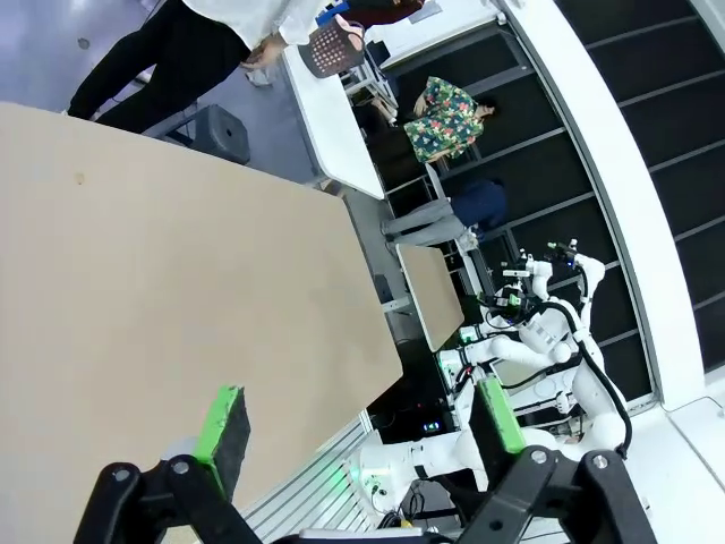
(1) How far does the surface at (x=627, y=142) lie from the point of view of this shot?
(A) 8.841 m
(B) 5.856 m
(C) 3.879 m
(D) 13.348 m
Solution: (C)
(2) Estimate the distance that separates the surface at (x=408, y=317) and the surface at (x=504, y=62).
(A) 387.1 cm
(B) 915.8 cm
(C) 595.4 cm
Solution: (A)
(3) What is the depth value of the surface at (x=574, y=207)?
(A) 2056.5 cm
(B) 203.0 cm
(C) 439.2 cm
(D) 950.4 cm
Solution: (C)
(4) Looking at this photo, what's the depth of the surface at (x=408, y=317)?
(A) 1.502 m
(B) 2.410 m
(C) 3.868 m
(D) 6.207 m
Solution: (B)
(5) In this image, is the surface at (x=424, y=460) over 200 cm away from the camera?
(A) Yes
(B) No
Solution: (B)
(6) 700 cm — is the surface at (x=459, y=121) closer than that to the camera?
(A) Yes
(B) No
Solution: (A)
